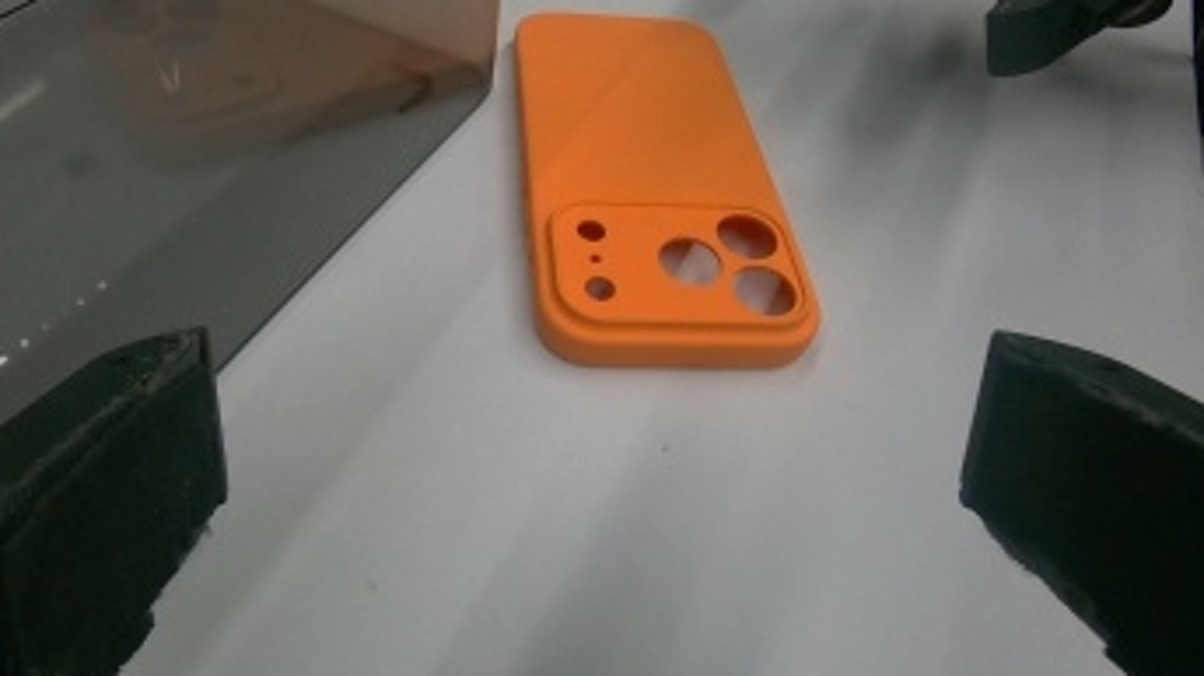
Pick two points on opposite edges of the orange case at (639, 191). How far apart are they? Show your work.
True size ≈ 7.3 cm
Opposite edges: (525, 198), (770, 184)
Size in pixels = √((770 - 525)² + (198 - 184)²) = 245 px
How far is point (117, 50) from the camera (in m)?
0.116
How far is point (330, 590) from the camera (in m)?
0.151
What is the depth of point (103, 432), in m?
0.066
